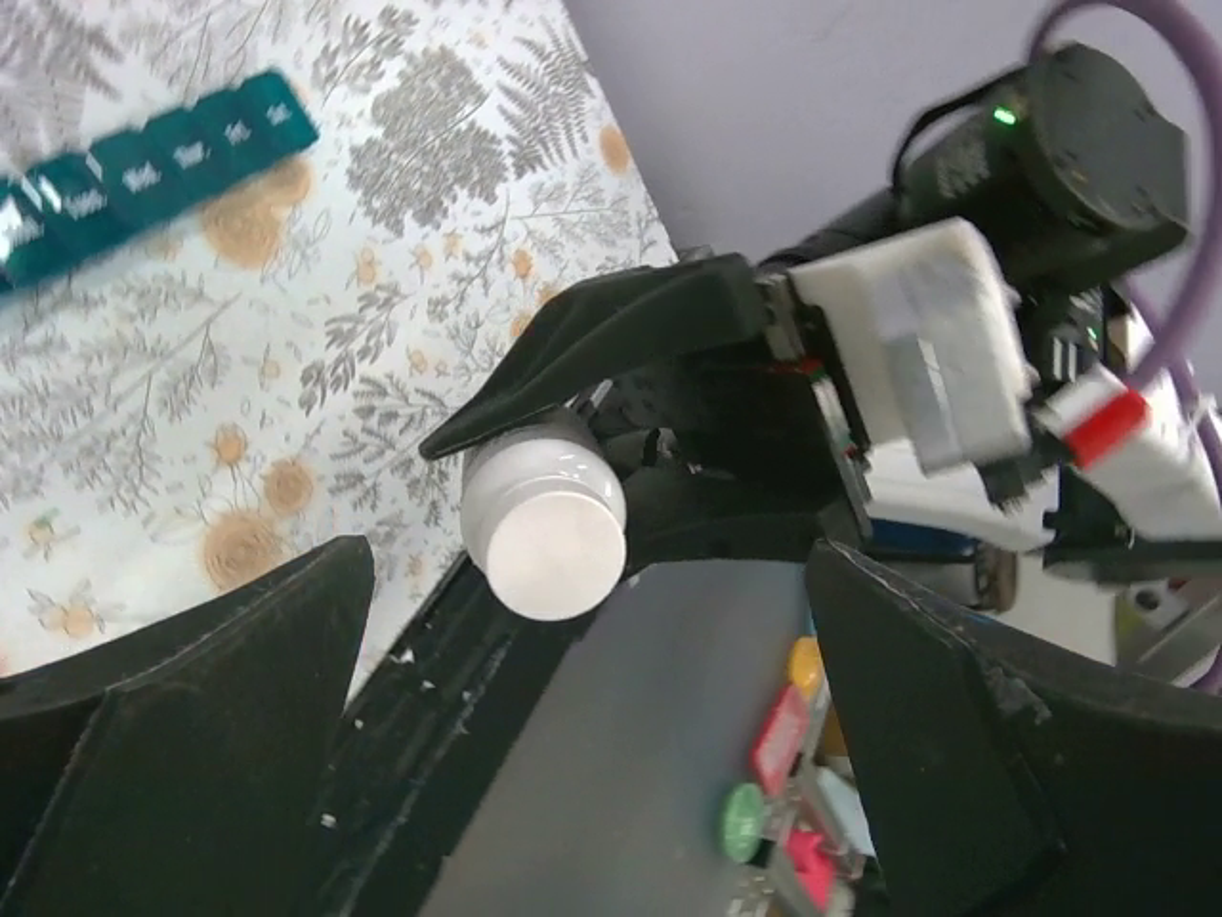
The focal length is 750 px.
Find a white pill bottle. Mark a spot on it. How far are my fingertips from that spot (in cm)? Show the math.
Where the fingertips would meet: pixel (589, 556), depth ≈ 14.9 cm
White pill bottle: pixel (541, 516), depth ≈ 20.0 cm
Forward = object depth − fingertip depth = 20.0 − 14.9 = 5.1 cm
Right of the fingertips ≈ -1.3 cm
Down from the fingertips ≈ -0.4 cm
Straight-line distance = √(forward² + right² + down²) = √(5.1² + (-1.3)² + (-0.4)²) = 5.3 cm
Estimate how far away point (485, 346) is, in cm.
52.6
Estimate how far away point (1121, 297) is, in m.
0.31
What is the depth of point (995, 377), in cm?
15.7
